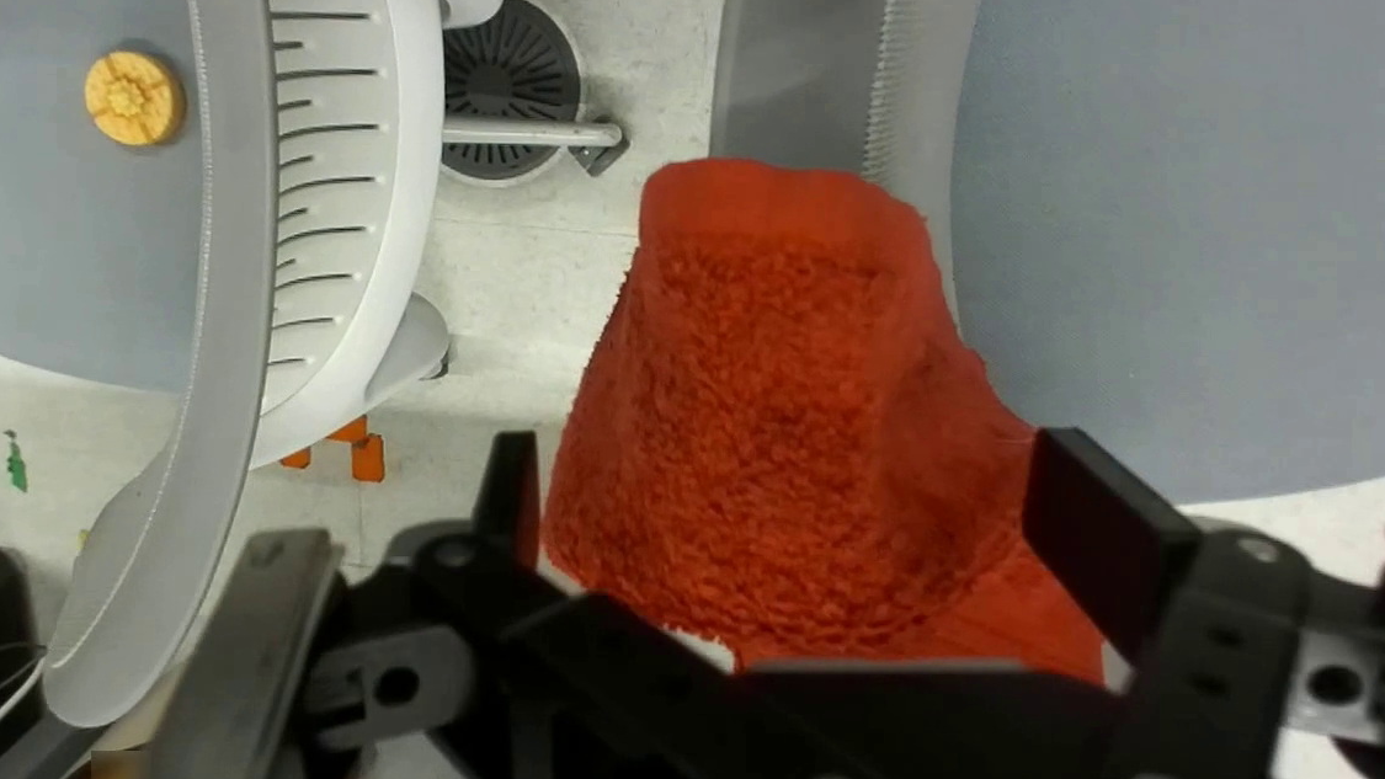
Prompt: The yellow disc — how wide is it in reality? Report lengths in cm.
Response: 8

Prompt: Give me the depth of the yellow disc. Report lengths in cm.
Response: 70

